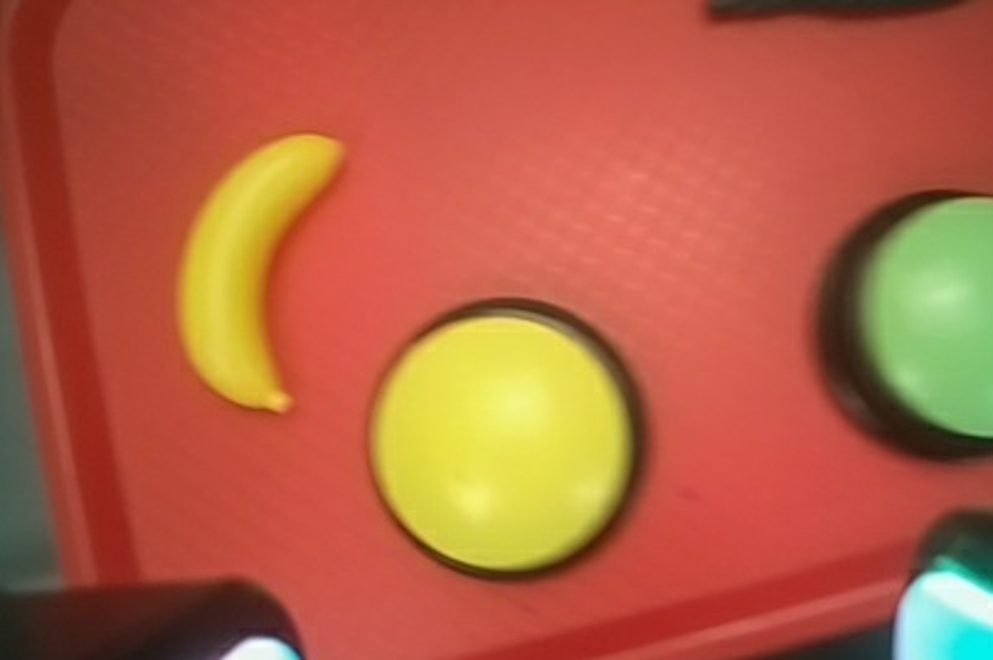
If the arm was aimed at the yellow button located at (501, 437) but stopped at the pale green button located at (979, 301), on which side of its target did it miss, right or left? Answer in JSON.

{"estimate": "right"}

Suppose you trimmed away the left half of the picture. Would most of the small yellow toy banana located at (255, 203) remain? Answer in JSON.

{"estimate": "no"}

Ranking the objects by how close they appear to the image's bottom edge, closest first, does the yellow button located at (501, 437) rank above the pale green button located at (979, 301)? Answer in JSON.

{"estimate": "yes"}

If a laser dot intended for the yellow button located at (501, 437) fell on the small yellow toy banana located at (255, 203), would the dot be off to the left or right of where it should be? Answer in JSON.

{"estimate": "left"}

